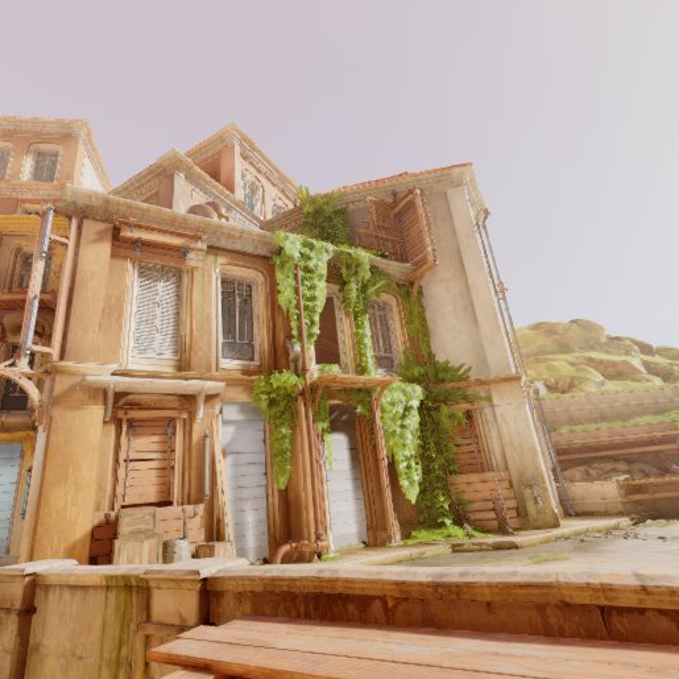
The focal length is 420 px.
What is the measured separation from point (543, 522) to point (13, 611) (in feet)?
41.4

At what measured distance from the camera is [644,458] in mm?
17338

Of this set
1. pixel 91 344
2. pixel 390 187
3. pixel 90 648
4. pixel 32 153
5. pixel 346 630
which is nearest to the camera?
pixel 346 630

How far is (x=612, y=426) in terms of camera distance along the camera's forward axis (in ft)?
59.8

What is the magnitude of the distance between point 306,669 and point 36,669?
3.67m

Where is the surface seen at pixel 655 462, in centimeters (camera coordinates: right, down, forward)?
(1212, 469, 1724)

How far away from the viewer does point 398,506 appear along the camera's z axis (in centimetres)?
1291

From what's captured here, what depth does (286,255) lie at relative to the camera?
41.4 feet

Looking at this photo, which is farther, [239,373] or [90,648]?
[239,373]

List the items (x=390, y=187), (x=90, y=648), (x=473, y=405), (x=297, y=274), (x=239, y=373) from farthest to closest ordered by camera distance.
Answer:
1. (x=390, y=187)
2. (x=473, y=405)
3. (x=297, y=274)
4. (x=239, y=373)
5. (x=90, y=648)

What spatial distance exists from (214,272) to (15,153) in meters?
16.7

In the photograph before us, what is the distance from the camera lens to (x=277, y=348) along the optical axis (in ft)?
39.5

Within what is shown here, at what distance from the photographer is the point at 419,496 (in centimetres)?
1319

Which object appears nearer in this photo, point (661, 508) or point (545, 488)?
point (545, 488)

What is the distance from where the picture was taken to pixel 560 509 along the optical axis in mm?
15068

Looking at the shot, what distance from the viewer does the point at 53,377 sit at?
342 inches

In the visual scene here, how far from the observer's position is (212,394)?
10625 millimetres

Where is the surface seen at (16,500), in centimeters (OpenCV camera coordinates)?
(-1073, 531, 1342)

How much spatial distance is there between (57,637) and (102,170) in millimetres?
26373

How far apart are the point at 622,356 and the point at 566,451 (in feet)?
52.5

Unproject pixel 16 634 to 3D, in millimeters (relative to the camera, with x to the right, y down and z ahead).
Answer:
(-3080, 2803, 3885)

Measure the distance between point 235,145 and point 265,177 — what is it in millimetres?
2471
